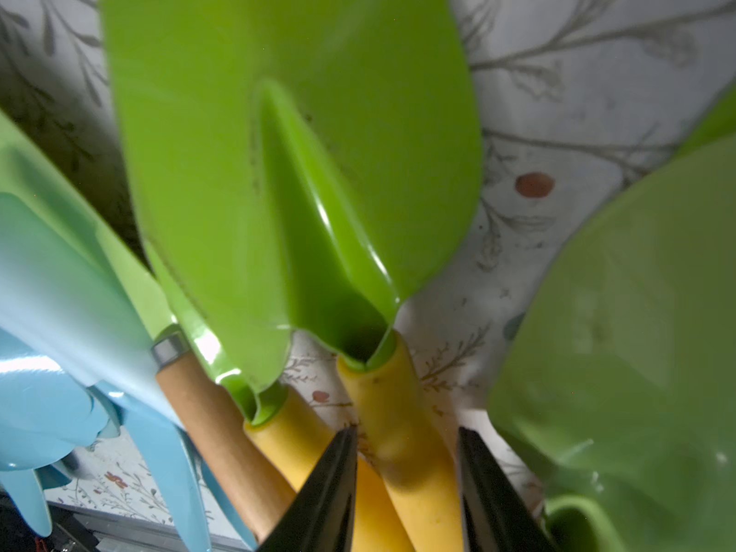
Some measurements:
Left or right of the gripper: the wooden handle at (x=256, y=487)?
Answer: Going by the photo, left.
